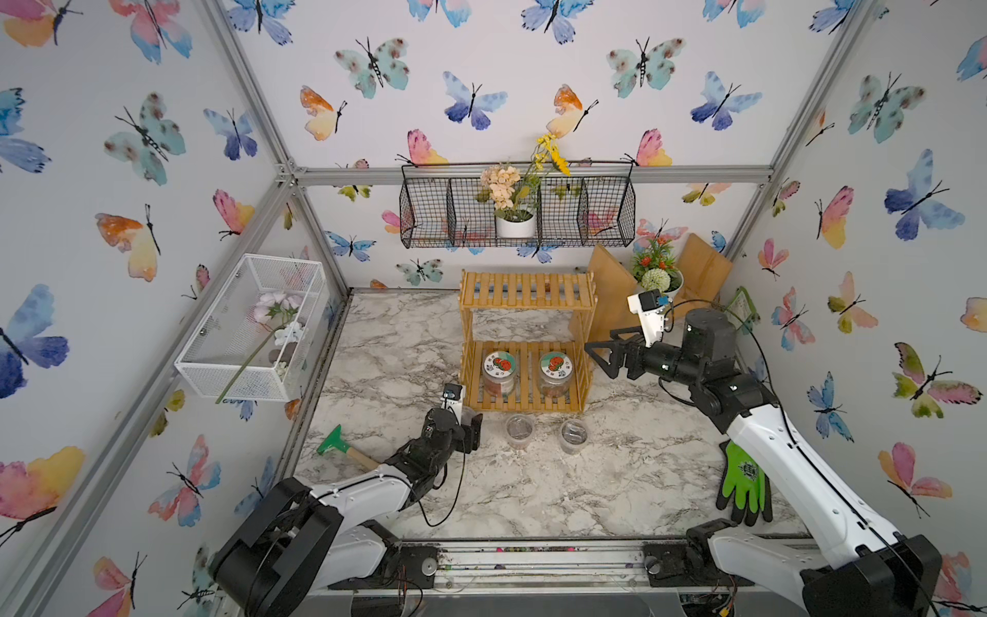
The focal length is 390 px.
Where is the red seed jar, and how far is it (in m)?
(520, 430), 0.873 m
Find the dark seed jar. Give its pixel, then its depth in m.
(573, 433), 0.873 m
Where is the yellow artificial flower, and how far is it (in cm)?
(548, 150), 83.4 cm
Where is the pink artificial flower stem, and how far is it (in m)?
(284, 305), 0.754 m
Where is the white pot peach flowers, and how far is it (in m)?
(515, 211), 0.913 m
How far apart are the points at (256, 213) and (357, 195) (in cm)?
25.2
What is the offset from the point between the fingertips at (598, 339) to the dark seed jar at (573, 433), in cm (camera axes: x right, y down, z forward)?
-2.4, 21.7, 13.9
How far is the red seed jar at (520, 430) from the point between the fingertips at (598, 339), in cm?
29.1
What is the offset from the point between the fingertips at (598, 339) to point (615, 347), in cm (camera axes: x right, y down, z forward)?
0.5, 1.1, -9.5
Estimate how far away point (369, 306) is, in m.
1.20
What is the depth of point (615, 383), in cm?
102.2
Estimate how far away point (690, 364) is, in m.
0.61
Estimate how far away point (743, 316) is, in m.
1.11
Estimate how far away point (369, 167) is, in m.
0.96
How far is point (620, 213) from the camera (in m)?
1.02
